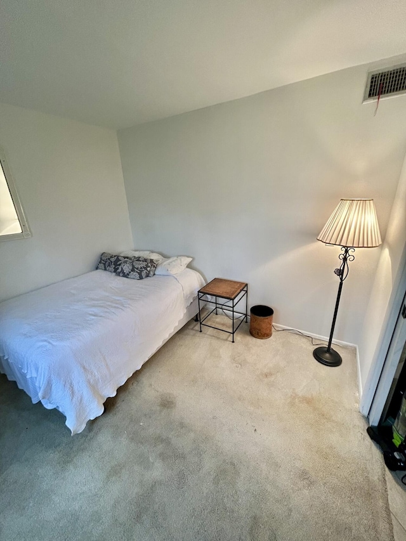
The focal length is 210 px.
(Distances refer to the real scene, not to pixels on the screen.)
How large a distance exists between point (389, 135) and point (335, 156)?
13.5 inches

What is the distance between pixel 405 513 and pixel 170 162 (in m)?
3.22

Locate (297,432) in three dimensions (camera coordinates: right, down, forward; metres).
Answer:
(0.62, 1.07, 1.40)

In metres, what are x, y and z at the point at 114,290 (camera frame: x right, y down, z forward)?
(-0.91, 0.20, 2.18)

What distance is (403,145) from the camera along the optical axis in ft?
5.10

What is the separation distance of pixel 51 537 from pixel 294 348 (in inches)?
80.8

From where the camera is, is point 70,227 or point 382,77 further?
point 70,227

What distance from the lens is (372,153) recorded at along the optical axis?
1.65 meters

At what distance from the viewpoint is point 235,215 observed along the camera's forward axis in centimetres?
236

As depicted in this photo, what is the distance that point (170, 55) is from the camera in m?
1.38

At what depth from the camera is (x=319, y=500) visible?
109cm

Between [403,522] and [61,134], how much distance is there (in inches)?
152

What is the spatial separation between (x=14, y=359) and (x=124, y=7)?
7.02ft

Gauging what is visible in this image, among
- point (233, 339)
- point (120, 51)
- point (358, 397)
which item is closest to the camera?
point (120, 51)

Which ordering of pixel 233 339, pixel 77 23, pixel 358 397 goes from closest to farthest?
pixel 77 23
pixel 358 397
pixel 233 339

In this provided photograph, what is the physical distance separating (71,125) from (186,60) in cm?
166

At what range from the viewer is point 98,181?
272 centimetres

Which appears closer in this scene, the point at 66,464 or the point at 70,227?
the point at 66,464

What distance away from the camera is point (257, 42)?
1.29m

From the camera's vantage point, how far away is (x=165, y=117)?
2.42 metres

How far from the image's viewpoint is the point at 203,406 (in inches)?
63.4

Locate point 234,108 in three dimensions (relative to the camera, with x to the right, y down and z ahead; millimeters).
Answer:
(305, -1578, 2062)

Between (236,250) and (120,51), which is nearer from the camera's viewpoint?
(120,51)
